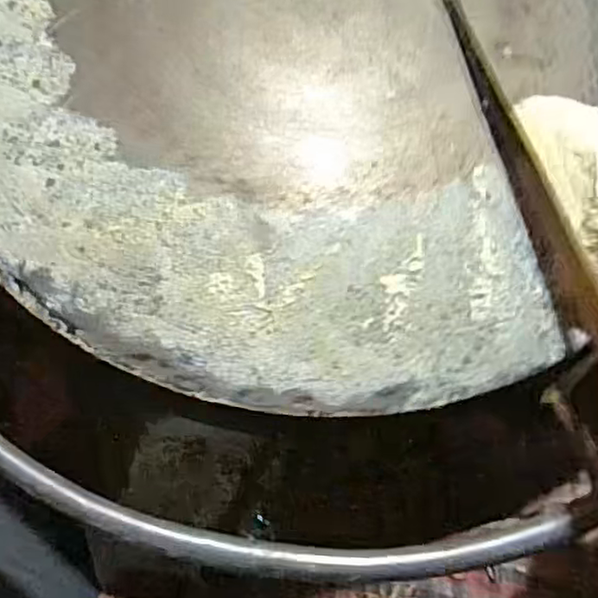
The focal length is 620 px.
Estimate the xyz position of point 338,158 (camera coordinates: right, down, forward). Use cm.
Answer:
(2.8, -10.4, 44.9)

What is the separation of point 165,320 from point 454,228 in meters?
0.21

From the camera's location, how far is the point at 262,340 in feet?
1.34

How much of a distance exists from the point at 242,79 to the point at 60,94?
5.56 inches

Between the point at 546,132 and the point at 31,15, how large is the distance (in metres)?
0.41

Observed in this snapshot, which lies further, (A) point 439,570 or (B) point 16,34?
(B) point 16,34

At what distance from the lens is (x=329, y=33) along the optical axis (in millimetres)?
480

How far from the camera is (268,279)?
420 mm

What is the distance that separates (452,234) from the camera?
441 millimetres

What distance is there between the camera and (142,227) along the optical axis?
1.395 feet

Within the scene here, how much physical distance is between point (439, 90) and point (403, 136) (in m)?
0.05

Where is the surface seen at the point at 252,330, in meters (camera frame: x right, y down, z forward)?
(-0.032, 0.020, 0.411)

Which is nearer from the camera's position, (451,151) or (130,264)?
(130,264)

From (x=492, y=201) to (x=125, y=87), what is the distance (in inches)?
11.24

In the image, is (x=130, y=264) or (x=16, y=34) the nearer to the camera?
(x=130, y=264)

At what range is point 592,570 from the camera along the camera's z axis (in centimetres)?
47.7

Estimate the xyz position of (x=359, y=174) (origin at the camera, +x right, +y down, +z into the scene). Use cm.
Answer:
(4.3, -9.1, 44.7)

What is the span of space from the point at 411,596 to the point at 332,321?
24.7cm

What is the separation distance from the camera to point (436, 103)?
0.47 m

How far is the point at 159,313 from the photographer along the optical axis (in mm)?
410

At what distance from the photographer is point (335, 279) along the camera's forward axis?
16.70 inches
